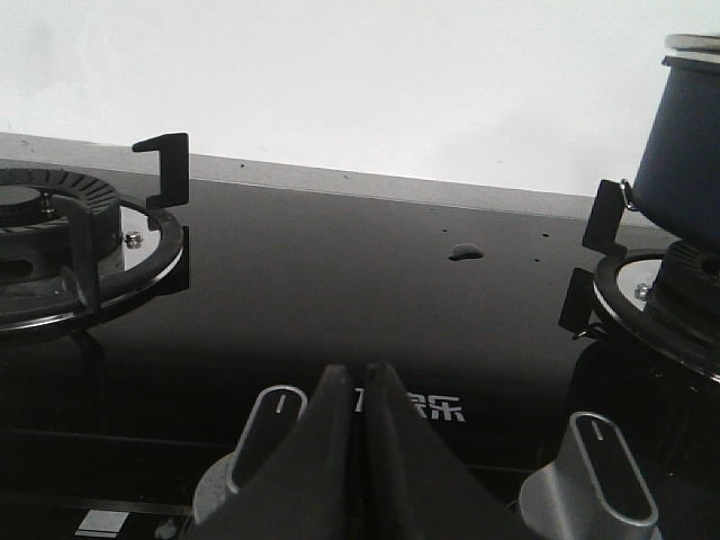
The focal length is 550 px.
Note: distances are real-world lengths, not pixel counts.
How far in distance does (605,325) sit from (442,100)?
29.4 centimetres

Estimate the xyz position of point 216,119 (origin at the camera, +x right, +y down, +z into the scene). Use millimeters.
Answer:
(-143, -127, 552)

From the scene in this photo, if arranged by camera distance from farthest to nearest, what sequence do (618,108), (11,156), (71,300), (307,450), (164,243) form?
(618,108) → (11,156) → (164,243) → (71,300) → (307,450)

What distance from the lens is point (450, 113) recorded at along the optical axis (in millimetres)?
550

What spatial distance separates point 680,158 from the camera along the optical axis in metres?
0.29

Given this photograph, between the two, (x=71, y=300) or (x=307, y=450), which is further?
(x=71, y=300)

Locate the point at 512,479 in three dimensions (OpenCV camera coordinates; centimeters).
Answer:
(5.7, 8.8, 21.1)

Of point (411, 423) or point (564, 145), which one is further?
point (564, 145)

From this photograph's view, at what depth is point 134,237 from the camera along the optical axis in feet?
1.17

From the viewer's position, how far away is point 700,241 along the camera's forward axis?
282 mm

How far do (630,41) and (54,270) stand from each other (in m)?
0.52

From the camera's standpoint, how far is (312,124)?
21.82 inches

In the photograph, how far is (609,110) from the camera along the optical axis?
54.9 centimetres

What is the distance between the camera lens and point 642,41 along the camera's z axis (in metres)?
0.52

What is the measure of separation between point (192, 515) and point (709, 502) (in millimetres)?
190

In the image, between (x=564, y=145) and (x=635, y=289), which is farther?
(x=564, y=145)

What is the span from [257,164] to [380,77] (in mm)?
150

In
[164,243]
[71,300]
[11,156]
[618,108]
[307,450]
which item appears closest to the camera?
[307,450]

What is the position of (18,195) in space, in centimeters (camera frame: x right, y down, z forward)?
(-19.5, -3.0, 32.0)

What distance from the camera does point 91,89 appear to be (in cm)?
53.9

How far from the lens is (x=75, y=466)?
0.20 meters

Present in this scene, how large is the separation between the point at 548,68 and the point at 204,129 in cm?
34.0

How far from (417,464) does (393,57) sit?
50.4cm
